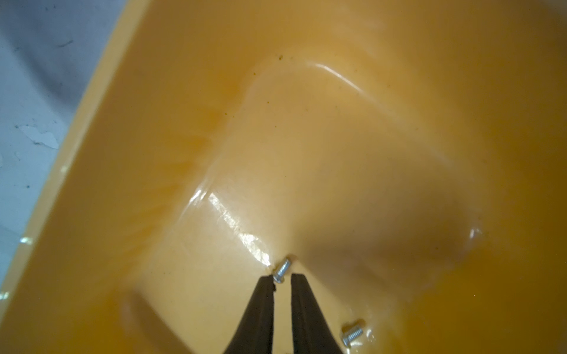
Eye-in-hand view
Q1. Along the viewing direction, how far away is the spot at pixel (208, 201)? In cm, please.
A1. 12.8 cm

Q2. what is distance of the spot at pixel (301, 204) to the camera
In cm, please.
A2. 11.9 cm

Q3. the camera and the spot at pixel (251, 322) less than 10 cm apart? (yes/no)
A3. Yes

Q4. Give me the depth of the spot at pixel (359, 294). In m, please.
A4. 0.121 m

